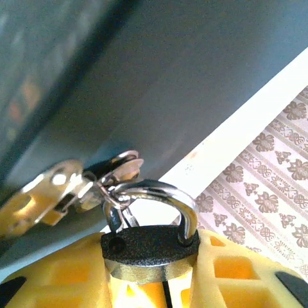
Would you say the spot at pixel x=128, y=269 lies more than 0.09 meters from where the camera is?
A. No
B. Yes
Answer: A
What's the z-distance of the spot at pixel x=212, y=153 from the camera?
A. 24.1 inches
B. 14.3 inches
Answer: A
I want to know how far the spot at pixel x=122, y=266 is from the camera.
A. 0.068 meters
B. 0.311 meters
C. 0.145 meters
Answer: A
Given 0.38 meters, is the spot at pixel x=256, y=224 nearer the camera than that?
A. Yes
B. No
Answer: B
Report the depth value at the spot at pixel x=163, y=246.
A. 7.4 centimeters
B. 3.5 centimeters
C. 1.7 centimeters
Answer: A
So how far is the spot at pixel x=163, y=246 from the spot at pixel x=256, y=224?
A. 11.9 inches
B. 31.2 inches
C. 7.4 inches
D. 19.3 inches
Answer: B
